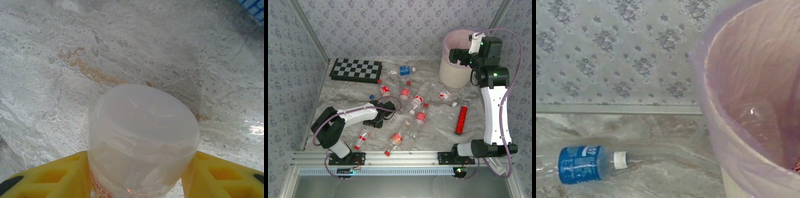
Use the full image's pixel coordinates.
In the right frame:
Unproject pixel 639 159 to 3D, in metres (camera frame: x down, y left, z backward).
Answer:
(0.115, 0.053, -0.612)

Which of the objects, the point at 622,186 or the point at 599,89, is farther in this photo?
the point at 599,89

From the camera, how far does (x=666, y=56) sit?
23.69 inches

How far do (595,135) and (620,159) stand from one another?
120 millimetres

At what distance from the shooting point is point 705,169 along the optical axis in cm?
57.5

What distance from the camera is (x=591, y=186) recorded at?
23.27 inches

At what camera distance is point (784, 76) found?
1.543 feet

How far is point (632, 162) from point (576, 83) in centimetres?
21.5

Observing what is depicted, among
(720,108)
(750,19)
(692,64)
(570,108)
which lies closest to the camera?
(720,108)

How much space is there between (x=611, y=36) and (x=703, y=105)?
0.336m

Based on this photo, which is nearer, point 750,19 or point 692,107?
point 750,19

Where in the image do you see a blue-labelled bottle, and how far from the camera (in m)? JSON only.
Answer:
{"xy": [585, 163], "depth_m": 0.555}

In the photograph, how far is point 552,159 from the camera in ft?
2.074

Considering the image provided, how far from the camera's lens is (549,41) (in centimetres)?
61.5

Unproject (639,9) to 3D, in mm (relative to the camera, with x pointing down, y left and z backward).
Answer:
(-146, 46, -531)

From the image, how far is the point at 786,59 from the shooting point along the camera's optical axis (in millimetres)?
447

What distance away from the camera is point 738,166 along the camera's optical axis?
0.918 ft

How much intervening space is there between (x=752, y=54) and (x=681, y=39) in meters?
0.173
